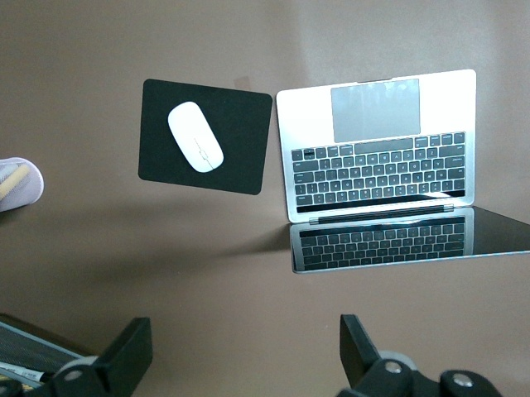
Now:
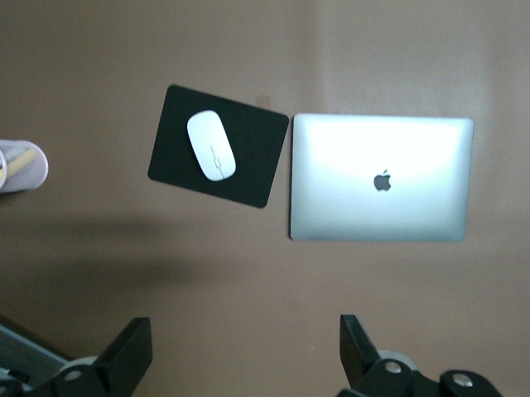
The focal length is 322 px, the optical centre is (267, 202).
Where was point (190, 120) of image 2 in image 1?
[170, 114]
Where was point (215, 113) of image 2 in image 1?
[195, 104]
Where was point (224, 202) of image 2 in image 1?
[218, 192]
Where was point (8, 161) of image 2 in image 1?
[2, 180]
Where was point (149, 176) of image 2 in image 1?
[140, 177]
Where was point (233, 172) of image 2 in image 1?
[221, 162]
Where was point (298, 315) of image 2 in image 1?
[308, 296]
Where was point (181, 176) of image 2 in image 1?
[171, 172]
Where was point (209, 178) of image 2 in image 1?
[198, 171]
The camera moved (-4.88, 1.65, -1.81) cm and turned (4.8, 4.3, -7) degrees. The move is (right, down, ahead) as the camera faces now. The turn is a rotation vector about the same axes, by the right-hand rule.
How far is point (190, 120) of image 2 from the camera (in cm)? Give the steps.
Match in image 1: (170, 114)
Lens distortion: small
Corrected for the turn = (170, 114) rotated by (-4.8, -4.3, 7) degrees = (155, 128)
Shift in x = 155 - 190 = -35 px
Pixels from centre = 155 - 267 = -112 px
Depth = (focal length · move right - pixels from centre · move ahead) / shift = (322 · (-4.88) - (-112) · (-1.81)) / (-35) = (-1571.36 - 202.72) / (-35) = -1774.08 / (-35) = 50.7 cm
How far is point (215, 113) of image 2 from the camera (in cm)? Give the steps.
Match in image 1: (195, 104)
Lens distortion: small
Corrected for the turn = (195, 104) rotated by (-4.8, -4.3, 7) degrees = (182, 122)
Shift in x = 182 - 215 = -33 px
Pixels from centre = 182 - 267 = -85 px
Depth = (focal length · move right - pixels from centre · move ahead) / shift = (322 · (-4.88) - (-85) · (-1.81)) / (-33) = (-1571.36 - 153.85) / (-33) = -1725.21 / (-33) = 52.3 cm
